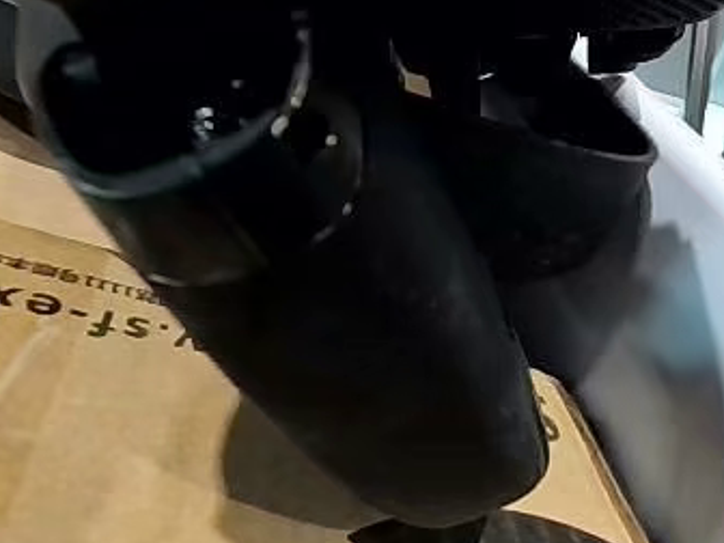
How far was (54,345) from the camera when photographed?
11.9 centimetres

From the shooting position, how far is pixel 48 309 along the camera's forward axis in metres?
0.127

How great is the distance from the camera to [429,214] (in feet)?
0.216

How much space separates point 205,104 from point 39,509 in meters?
0.063

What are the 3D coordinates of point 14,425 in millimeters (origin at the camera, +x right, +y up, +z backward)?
(-50, -22, -105)

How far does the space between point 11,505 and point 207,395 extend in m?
0.030

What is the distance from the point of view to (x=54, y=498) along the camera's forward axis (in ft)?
0.308

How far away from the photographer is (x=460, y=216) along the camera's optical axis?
0.074 m

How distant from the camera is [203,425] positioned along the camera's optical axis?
10.8 centimetres

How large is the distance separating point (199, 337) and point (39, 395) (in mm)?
53

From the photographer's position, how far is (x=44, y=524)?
0.296 ft

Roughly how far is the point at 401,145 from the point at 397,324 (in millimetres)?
18

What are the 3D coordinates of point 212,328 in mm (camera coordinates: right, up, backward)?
(-14, -5, -67)

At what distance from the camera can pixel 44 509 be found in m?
0.092

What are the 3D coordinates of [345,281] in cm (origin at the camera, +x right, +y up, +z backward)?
(-0.1, -0.1, -6.2)

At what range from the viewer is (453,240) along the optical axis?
0.226ft
